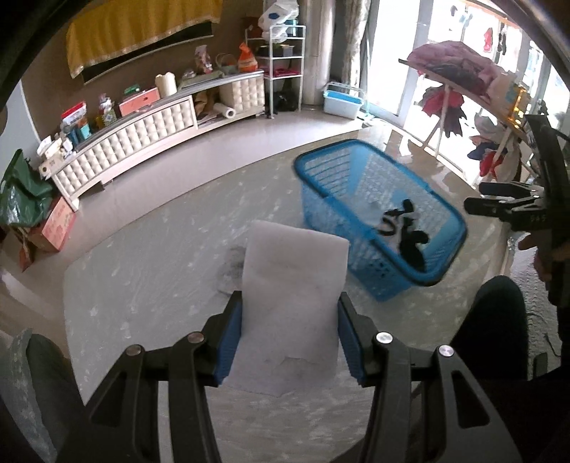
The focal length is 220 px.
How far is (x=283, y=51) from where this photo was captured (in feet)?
3.807

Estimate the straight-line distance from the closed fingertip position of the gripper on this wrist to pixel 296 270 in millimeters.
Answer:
29

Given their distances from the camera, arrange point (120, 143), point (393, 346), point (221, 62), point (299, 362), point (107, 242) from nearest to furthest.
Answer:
point (393, 346) < point (299, 362) < point (107, 242) < point (120, 143) < point (221, 62)

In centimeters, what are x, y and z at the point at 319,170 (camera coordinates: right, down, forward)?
(5.6, -12.0, 36.3)

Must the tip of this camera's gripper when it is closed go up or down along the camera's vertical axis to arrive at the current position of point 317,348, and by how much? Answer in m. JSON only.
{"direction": "down", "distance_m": 0.021}

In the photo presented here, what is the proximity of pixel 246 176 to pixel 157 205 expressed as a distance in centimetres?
81.8

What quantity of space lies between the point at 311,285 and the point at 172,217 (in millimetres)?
414

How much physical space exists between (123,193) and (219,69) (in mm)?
1092

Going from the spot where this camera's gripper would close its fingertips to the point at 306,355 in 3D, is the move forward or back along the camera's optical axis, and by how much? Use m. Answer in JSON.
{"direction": "back", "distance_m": 0.031}

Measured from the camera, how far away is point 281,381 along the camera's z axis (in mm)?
96

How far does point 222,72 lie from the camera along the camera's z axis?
3.773 ft

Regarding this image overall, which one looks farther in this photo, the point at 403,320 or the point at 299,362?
the point at 403,320

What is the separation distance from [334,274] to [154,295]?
0.343 meters

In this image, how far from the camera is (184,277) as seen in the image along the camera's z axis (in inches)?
13.56

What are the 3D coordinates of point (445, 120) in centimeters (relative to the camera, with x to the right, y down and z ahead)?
(72.1, -53.8, 68.7)

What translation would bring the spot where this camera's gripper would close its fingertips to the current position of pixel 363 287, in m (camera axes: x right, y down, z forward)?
(0.124, 0.043, 0.203)

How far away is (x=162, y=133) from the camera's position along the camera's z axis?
1194 mm

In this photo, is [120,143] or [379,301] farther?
[120,143]

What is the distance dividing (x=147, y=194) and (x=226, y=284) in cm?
108.8

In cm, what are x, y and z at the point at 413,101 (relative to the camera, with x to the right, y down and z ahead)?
(110.5, -120.5, 138.7)

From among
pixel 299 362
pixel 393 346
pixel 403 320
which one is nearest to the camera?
pixel 393 346

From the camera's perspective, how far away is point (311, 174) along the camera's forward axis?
0.355 metres

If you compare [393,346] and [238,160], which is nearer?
[393,346]

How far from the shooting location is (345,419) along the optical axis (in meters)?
0.220

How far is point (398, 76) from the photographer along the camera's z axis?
4.413 feet

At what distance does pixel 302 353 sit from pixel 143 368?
74 mm

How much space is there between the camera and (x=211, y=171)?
1194 mm
